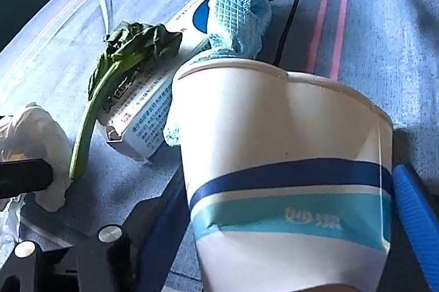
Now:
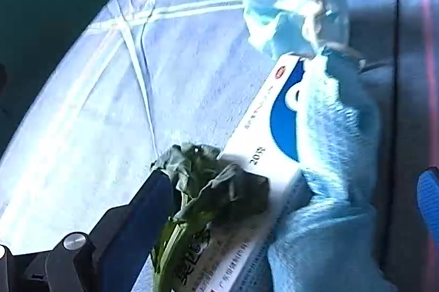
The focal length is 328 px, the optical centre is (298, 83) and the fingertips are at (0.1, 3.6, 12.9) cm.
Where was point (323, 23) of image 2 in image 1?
out of view
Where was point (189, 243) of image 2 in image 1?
[118, 82]
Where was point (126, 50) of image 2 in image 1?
out of view
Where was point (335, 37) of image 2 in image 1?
out of view
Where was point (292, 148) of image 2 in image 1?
[204, 26]
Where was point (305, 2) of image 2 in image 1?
out of view
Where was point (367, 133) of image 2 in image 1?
[258, 16]
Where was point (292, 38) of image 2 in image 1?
out of view
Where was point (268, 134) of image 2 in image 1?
[190, 21]
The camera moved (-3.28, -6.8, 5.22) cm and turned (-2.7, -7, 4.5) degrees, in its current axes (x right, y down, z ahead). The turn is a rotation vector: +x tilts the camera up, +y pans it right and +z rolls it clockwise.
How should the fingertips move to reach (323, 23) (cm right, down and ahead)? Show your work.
Same point in image 1: out of view, so can't triangulate
Estimated depth: about 17.4 cm
Right of the camera = (x - centre x) * depth / focal length = (323 - 298) * 17.4 / 328 = 1.3 cm
Down from the camera = (y - centre y) * depth / focal length = (23 - 83) * 17.4 / 328 = -3.2 cm
Offset = (right, down, depth) - fingertips = (1.3, -3.2, 17.4) - (0.1, 3.6, 12.9) = (1.2, -6.8, 4.5) cm
Between the fingers? no
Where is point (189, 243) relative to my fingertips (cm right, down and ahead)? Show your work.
Same point in image 1: (118, 82)
Lens distortion: too large to triangulate
Estimated depth: about 11.8 cm
Right of the camera: about -4.5 cm
Down from the camera: about 6.6 cm
Offset = (right, down, depth) - fingertips = (-4.5, 6.6, 11.8) - (0.1, 3.6, 12.9) = (-4.6, 3.0, -1.1) cm
Between the fingers? no
